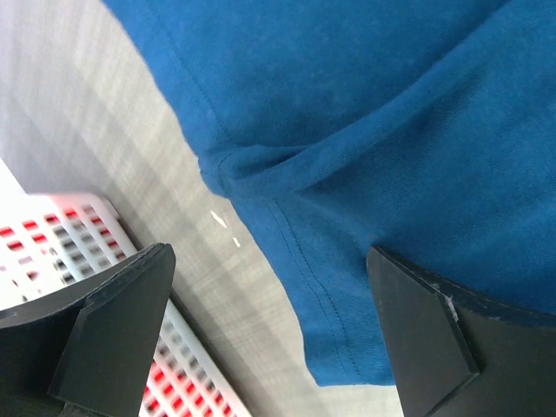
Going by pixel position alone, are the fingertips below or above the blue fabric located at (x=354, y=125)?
Below.
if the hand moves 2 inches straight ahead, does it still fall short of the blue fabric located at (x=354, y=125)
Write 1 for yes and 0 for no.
0
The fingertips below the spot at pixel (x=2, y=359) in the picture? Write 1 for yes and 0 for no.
0.
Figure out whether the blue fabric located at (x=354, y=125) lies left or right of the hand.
Right.
